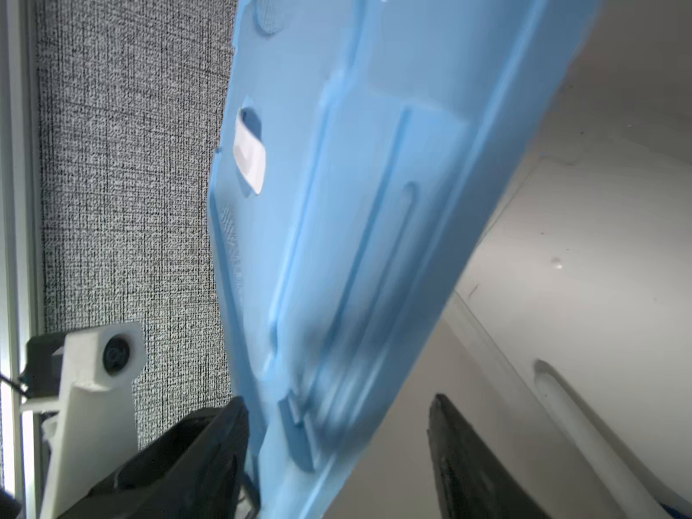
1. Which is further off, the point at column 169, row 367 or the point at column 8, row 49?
point at column 169, row 367
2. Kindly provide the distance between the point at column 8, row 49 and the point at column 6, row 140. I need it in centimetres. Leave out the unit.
10
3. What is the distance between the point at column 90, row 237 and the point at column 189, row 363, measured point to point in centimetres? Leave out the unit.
23
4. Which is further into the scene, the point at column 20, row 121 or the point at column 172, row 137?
point at column 172, row 137
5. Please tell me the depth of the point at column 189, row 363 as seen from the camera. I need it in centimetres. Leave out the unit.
47
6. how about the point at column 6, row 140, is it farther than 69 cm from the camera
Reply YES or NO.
NO
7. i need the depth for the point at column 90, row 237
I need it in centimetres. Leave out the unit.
38
